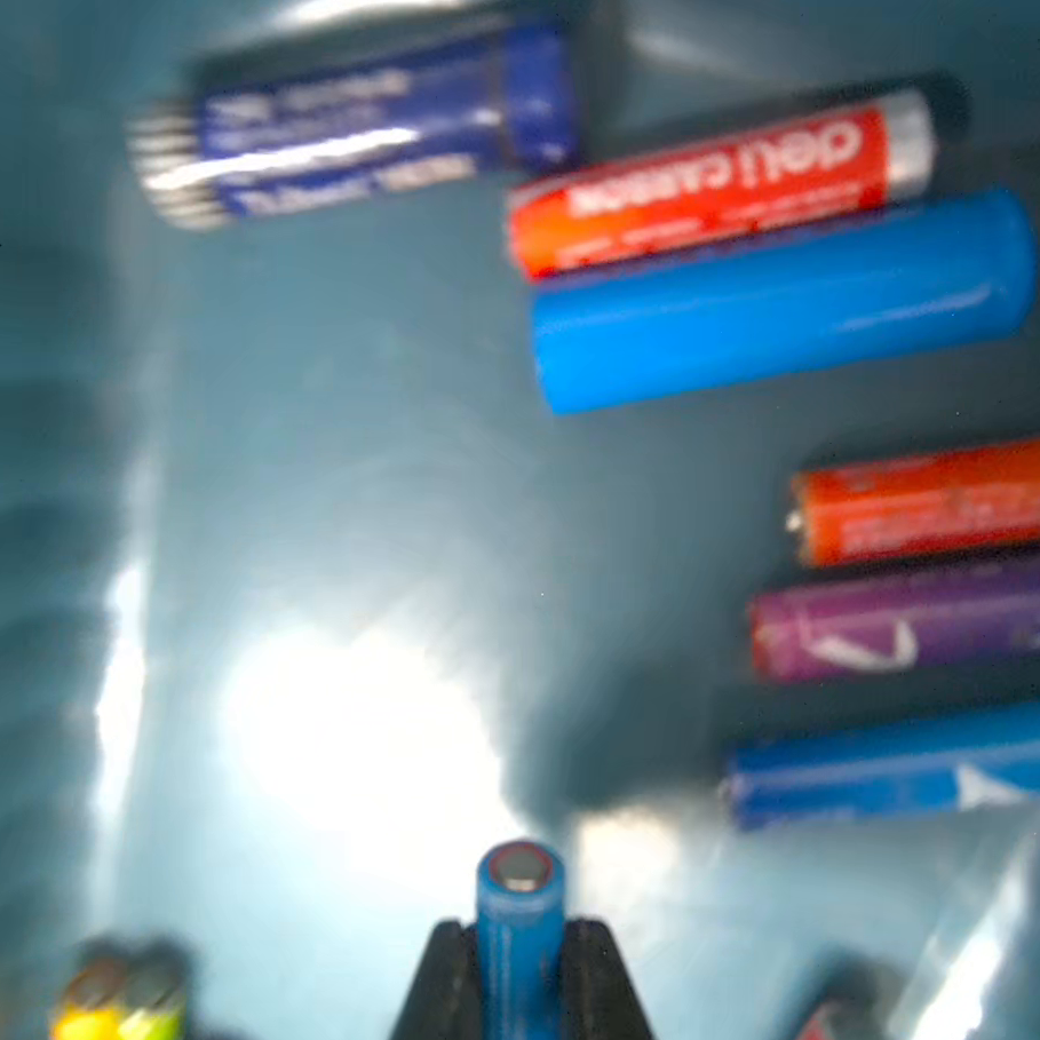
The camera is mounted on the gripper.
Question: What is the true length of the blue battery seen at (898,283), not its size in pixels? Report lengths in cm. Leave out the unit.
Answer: 5.0

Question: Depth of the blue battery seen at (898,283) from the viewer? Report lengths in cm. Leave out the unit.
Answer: 7.7

